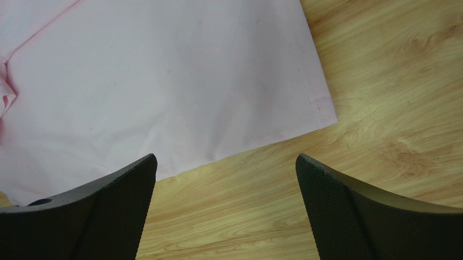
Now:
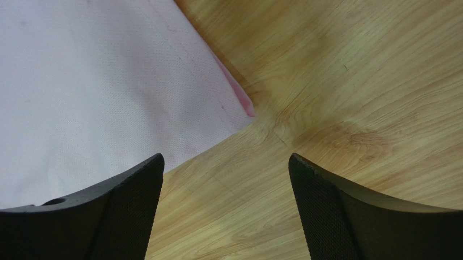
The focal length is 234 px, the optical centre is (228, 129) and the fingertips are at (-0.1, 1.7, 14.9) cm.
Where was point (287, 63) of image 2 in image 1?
[369, 90]
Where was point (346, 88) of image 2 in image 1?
[406, 117]
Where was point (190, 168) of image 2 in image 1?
[267, 152]
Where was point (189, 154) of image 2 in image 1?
[277, 138]
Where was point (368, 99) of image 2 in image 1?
[419, 129]
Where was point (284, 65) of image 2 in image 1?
[367, 92]
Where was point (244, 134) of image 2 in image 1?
[321, 133]
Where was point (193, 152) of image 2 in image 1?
[281, 137]
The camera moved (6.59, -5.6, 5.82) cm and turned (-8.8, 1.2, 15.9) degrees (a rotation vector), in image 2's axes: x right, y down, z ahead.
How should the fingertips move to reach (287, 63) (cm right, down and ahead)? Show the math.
Match in image 1: (369, 90)
Lens distortion: small
Without the rotation = (369, 90) rotated by (8.8, -1.2, -15.9) degrees = (348, 14)
Shift in x = 348 - 287 = 61 px
Pixels from centre = 348 - 228 = 120 px
Depth = (focal length * move right - pixels from centre * move ahead) / shift = (234 * 6.59 - 120 * 5.82) / 61 = (1542.06 - 698.4) / 61 = 843.66 / 61 = 13.8 cm
Right of the camera = (x - centre x) * depth / focal length = (287 - 228) * 13.8 / 234 = 3.5 cm
Down from the camera = (y - centre y) * depth / focal length = (63 - 129) * 13.8 / 234 = -3.9 cm
Offset = (right, down, depth) - fingertips = (3.5, -3.9, 13.8) - (-0.1, 1.7, 14.9) = (3.6, -5.6, -1.1) cm
Between the fingers? no
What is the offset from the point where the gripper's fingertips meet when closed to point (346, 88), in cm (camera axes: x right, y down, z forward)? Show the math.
Match in image 1: (406, 117)
Lens distortion: small
Without the rotation = (406, 117) rotated by (8.8, -1.2, -15.9) degrees = (389, 32)
Shift in y = 32 - 88 = -56 px
Pixels from centre = 32 - 129 = -97 px
Depth = (focal length * move down - pixels from centre * move ahead) / shift = (234 * (-5.6) - (-97) * 5.82) / (-56) = (-1310.4 - (-564.54)) / (-56) = -745.86 / (-56) = 13.3 cm
Right of the camera = (x - centre x) * depth / focal length = (346 - 228) * 13.3 / 234 = 6.7 cm
Down from the camera = (y - centre y) * depth / focal length = (88 - 129) * 13.3 / 234 = -2.3 cm
Offset = (right, down, depth) - fingertips = (6.7, -2.3, 13.3) - (-0.1, 1.7, 14.9) = (6.8, -4.0, -1.6) cm
Between the fingers? no
